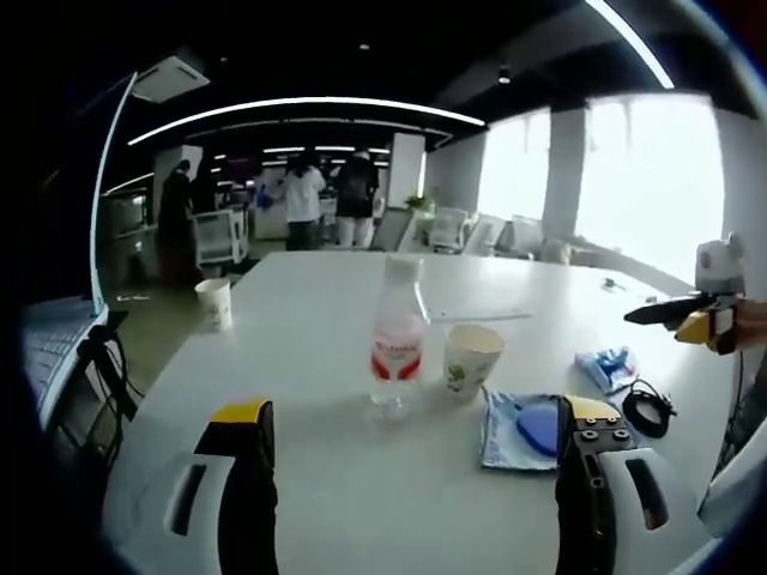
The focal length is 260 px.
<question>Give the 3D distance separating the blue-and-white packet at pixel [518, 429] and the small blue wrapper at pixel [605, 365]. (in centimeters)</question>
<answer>About 22.8 centimeters</answer>
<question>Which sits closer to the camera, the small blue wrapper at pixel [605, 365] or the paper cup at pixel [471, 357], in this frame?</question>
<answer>The paper cup</answer>
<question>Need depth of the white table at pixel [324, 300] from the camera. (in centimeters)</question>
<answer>About 54.2 centimeters</answer>
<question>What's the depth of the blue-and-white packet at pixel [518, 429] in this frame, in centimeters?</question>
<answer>About 24.1 centimeters</answer>
